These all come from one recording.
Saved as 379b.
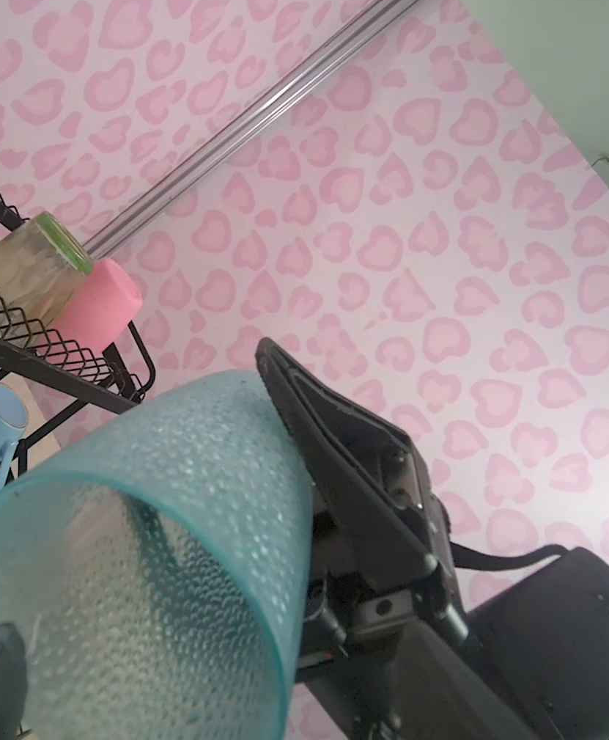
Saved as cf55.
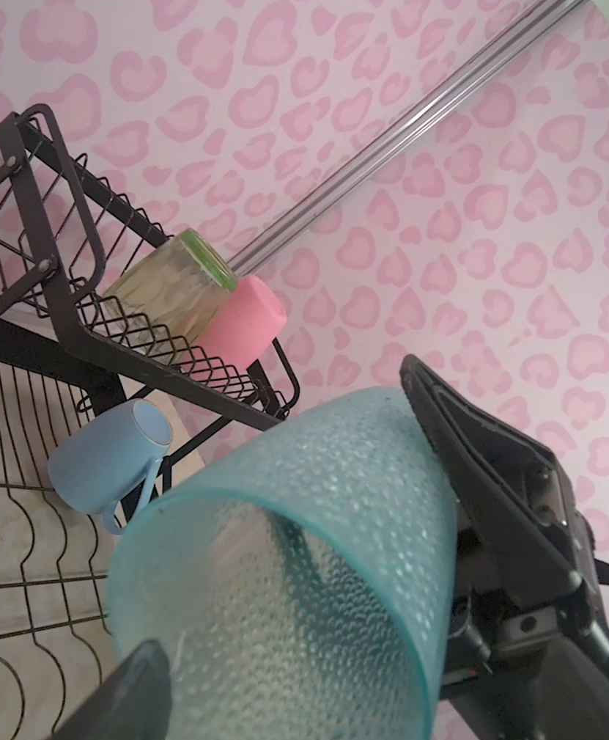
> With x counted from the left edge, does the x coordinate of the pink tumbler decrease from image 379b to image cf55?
No
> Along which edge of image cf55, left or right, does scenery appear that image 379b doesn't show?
Left
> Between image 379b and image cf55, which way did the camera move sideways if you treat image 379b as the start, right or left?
Left
